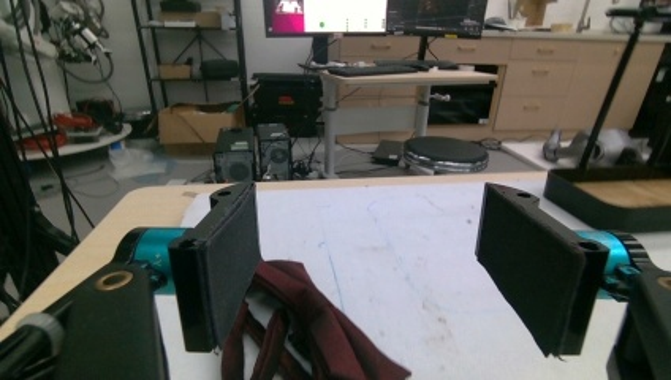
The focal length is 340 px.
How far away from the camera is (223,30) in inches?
109.45

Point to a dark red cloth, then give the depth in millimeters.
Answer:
(317, 333), 176 millimeters

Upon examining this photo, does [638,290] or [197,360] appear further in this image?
[197,360]

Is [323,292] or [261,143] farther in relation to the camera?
[261,143]

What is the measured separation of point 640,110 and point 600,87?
0.493 m

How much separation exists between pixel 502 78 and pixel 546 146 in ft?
2.053

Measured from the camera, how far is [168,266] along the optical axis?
0.239ft

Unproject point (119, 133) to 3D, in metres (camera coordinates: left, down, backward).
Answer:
(1.519, -0.395, -2.398)

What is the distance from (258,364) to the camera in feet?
0.589

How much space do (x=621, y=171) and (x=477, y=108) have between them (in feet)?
8.424

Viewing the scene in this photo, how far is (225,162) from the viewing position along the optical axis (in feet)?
4.621

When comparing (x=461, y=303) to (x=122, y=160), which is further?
(x=122, y=160)

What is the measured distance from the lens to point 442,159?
3.852ft

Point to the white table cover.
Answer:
(396, 238)

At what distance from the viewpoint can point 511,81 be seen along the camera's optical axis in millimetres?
2653

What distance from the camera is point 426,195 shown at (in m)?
0.389

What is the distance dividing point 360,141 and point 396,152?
1.333 feet

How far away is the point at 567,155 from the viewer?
218.4 cm

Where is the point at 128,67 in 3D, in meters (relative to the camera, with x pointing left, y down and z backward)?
(1.601, -0.951, -2.642)
